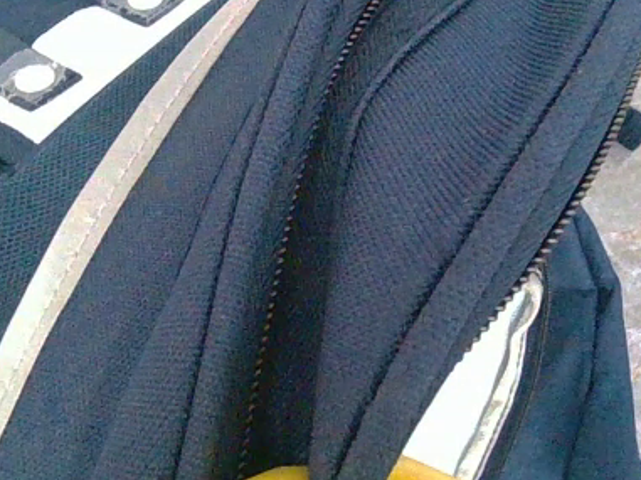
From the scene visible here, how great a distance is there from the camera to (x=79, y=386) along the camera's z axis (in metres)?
0.112

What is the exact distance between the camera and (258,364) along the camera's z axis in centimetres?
9.3

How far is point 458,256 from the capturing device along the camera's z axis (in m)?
0.075

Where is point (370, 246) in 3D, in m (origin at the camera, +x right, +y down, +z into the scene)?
(0.006, 0.001, 0.085)

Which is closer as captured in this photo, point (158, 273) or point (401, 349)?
point (401, 349)

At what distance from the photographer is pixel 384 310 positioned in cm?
7.9

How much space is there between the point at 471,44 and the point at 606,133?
26mm

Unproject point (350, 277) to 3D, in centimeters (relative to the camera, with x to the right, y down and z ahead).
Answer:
(0.4, 0.5, 8.5)

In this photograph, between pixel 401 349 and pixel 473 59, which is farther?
pixel 473 59

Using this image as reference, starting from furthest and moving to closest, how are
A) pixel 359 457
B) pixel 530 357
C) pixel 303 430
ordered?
pixel 530 357
pixel 303 430
pixel 359 457

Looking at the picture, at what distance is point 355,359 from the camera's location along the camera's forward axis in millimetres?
78

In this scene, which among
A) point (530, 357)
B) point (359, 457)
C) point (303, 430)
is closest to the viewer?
point (359, 457)

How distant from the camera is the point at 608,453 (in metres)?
0.257

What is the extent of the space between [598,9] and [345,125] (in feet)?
0.126

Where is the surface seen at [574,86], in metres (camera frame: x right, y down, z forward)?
(0.032, -0.019, 0.083)

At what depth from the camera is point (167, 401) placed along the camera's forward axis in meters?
0.092

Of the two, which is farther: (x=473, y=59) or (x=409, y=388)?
(x=473, y=59)

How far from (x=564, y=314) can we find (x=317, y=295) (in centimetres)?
21.9

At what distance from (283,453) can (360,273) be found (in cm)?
3.0

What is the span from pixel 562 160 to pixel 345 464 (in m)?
0.043

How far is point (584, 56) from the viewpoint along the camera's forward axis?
8.6 centimetres

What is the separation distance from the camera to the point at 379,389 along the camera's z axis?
72mm
